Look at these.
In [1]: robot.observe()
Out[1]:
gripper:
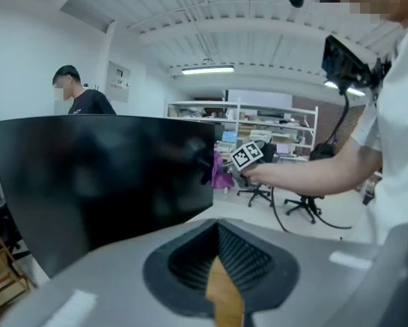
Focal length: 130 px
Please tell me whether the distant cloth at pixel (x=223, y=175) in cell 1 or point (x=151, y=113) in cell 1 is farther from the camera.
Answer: point (x=151, y=113) in cell 1
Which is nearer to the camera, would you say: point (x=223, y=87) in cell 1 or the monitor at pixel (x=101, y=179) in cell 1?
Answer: the monitor at pixel (x=101, y=179) in cell 1
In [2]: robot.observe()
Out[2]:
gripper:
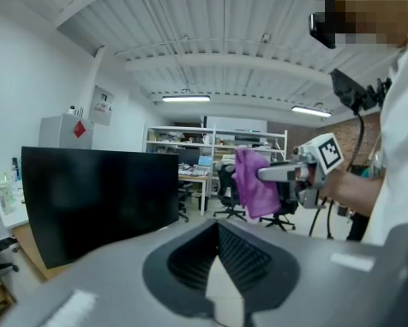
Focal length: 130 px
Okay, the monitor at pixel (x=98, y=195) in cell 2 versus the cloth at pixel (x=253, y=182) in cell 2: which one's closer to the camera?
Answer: the cloth
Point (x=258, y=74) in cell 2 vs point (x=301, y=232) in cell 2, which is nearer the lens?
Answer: point (x=301, y=232) in cell 2
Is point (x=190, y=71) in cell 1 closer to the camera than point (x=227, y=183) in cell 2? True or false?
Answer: false
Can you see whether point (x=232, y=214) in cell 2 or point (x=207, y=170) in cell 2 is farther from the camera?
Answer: point (x=207, y=170) in cell 2
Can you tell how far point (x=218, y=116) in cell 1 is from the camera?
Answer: 3.0m
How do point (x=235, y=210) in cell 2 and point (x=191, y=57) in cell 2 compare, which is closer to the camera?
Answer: point (x=191, y=57) in cell 2
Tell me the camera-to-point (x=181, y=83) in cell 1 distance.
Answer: 3.2m
